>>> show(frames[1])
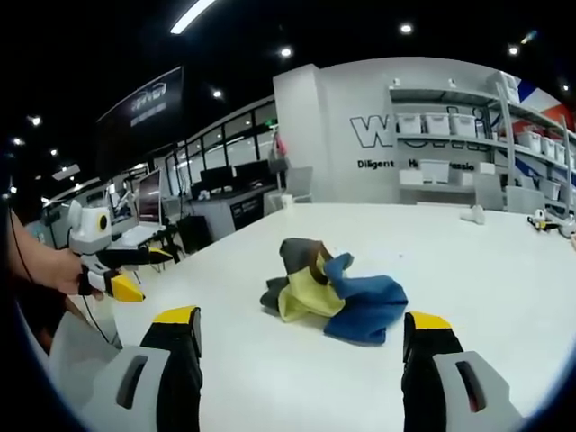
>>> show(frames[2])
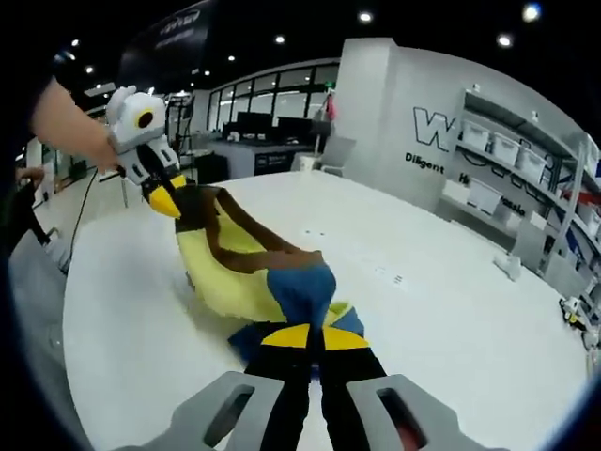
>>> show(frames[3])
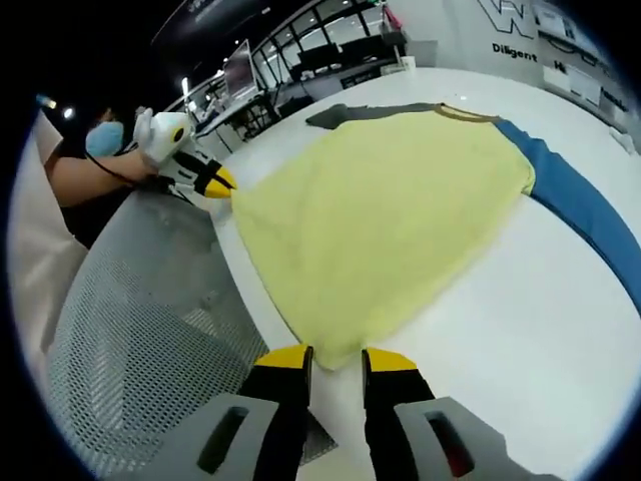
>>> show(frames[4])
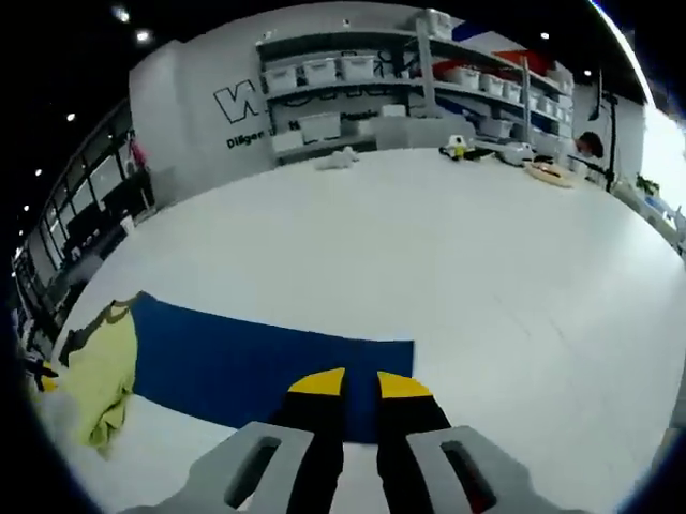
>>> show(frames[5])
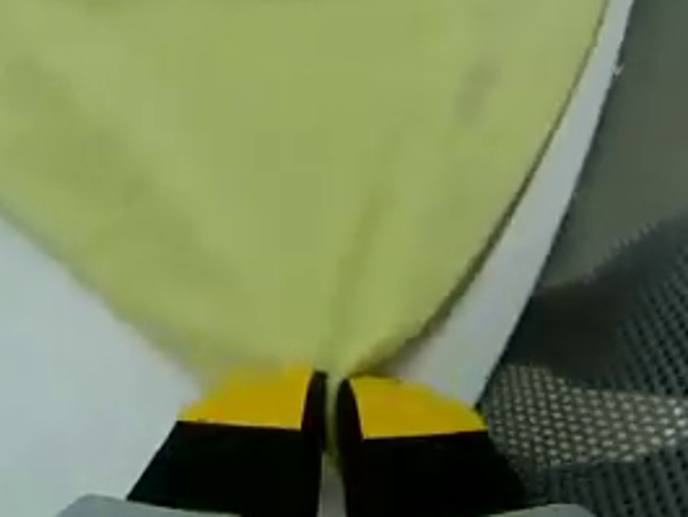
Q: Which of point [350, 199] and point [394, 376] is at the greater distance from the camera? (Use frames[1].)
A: I think point [350, 199].
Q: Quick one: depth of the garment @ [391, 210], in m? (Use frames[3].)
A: 0.19 metres, roughly.
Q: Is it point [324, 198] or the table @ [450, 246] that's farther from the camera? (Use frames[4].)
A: Point [324, 198] is more distant.
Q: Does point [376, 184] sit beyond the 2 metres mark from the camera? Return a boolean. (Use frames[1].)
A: True
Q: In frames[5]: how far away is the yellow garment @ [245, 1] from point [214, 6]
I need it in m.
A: approx 0.01 metres
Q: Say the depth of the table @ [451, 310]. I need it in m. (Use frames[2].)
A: 0.29 metres from the camera.
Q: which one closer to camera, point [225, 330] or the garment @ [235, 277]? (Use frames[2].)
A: The closer one is the garment @ [235, 277].
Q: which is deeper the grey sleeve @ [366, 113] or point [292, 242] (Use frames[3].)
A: The grey sleeve @ [366, 113] is the more distant one.
